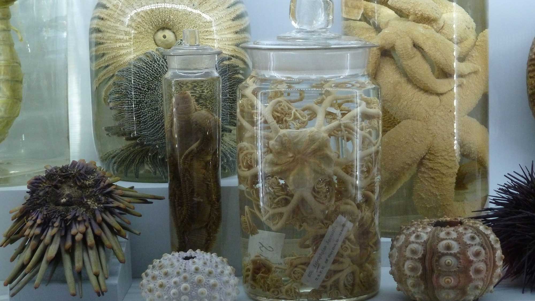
### Is the cream-colored starfish located at (303,150) nearer the camera than the dark spiny sea urchin located at (149,114) is? Return a boolean.
true

### Find the distance between the glass jar located at (192,143) and the camera. A rough figure will do.
96 centimetres

### Depth-wise, the spot at (351,247) or the spot at (104,144): which comes first?
the spot at (351,247)

### What is the direct line distance between the spot at (104,144) and the spot at (351,247)? A rough figure will do.
34 centimetres

### Find the depth of the glass jar lid located at (191,46). A rough figure will do.
96 centimetres

### Need depth of the spot at (184,170) from the camera. A rough figure will do.
97 centimetres

